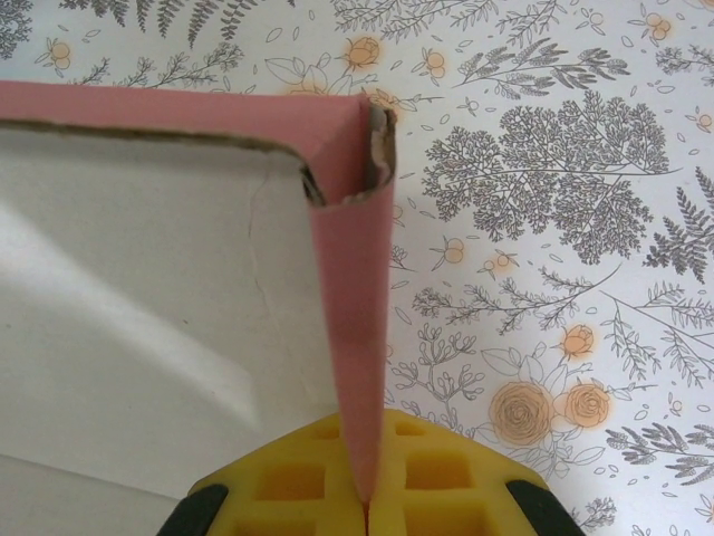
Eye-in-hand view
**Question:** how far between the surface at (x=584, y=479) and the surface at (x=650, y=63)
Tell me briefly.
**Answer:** The distance of the surface at (x=584, y=479) from the surface at (x=650, y=63) is about 26.3 cm.

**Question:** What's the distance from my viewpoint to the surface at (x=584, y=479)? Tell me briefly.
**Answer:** The surface at (x=584, y=479) appears at a camera distance of 26.1 cm.

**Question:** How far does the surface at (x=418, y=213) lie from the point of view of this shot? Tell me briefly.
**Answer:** From the lens, the surface at (x=418, y=213) is about 26.5 cm away.

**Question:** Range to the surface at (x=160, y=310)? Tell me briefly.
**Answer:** The surface at (x=160, y=310) sits 10.1 cm from the camera.

